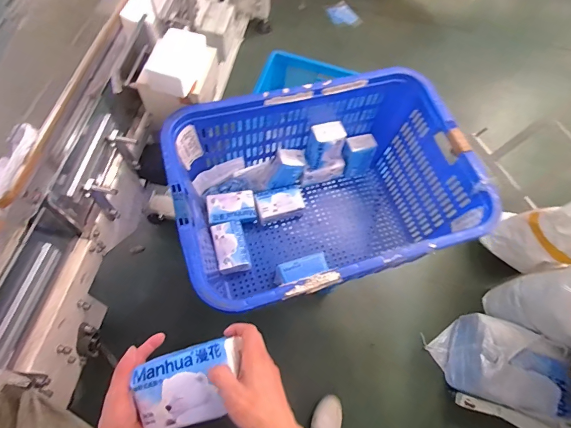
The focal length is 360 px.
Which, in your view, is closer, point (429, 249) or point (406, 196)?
point (429, 249)

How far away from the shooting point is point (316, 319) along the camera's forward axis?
1.461 m

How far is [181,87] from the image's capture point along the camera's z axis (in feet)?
2.699

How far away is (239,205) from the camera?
1084 millimetres

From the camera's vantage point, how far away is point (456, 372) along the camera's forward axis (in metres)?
1.399

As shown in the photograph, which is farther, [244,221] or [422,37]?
[422,37]

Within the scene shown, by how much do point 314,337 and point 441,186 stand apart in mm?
797

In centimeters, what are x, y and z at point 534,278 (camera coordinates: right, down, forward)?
(93.4, 24.3, 136.6)

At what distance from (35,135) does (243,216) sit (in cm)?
53.8

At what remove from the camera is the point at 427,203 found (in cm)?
105.1

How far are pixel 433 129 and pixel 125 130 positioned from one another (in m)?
0.801

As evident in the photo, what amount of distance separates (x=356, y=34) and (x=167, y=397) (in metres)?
2.530

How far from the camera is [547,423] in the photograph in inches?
49.59

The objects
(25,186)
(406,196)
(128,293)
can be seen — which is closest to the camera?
(25,186)

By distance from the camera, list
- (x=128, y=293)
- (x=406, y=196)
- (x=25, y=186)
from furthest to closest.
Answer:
(x=128, y=293) → (x=406, y=196) → (x=25, y=186)

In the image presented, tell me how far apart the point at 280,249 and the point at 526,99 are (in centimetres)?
195.4

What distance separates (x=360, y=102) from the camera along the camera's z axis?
1021 mm

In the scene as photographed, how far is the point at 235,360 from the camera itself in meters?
0.467

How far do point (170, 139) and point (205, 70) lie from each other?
0.189 meters

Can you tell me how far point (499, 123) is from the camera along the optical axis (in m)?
2.091

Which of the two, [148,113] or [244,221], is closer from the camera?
[148,113]

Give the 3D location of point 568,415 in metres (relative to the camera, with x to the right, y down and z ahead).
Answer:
(0.973, 0.692, 1.250)

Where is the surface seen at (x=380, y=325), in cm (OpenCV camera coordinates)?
(37.8, 44.6, 145.5)
